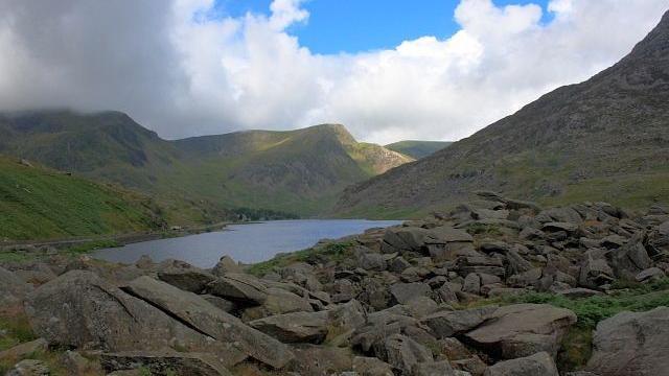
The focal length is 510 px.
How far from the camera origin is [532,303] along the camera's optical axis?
25000 mm

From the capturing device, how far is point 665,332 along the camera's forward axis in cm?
1753

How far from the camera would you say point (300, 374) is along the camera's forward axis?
1748 cm

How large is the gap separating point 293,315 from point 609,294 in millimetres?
20297

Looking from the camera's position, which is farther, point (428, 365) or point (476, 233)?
point (476, 233)

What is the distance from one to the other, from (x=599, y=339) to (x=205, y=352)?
47.4ft

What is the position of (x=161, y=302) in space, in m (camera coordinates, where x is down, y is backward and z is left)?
(3.89, -17.36, 5.88)

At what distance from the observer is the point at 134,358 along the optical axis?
1477 cm

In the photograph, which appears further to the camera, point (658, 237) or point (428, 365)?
point (658, 237)

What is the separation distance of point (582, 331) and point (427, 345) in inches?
261

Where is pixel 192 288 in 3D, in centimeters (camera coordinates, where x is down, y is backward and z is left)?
(465, -2353, 653)

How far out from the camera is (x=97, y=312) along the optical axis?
15953 millimetres

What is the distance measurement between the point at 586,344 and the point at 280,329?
39.5ft

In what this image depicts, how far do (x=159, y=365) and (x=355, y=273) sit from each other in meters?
27.5

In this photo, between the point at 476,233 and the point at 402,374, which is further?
the point at 476,233

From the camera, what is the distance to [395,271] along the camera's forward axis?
4088 centimetres

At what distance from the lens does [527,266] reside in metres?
38.3

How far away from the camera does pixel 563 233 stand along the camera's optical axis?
44406 mm

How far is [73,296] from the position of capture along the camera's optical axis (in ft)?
53.1

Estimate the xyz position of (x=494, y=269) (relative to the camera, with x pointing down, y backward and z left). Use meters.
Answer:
(6.16, -38.28, -12.04)

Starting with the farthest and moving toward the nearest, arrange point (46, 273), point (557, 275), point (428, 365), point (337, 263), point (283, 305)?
point (337, 263) → point (557, 275) → point (46, 273) → point (283, 305) → point (428, 365)

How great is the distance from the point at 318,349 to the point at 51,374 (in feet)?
29.3

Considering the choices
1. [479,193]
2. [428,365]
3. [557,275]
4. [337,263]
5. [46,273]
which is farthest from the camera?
[479,193]
